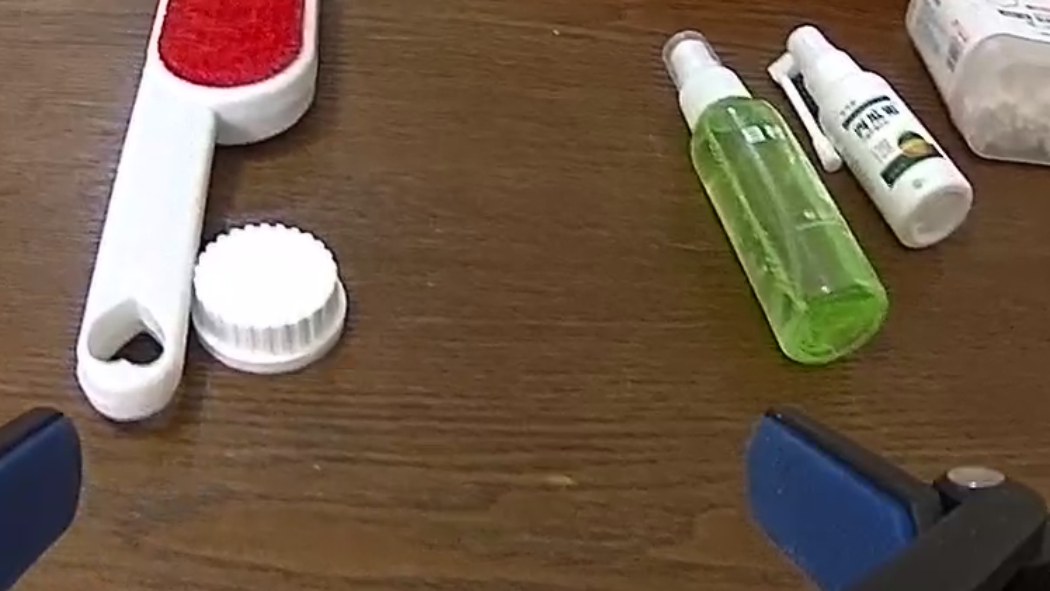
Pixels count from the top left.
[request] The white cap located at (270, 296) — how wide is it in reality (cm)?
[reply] 3.9
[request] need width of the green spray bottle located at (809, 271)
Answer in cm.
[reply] 3.1
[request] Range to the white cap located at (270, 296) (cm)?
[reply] 26.2
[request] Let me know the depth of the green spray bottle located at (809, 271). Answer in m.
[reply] 0.261
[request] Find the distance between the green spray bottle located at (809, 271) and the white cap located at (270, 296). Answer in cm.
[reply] 14.0
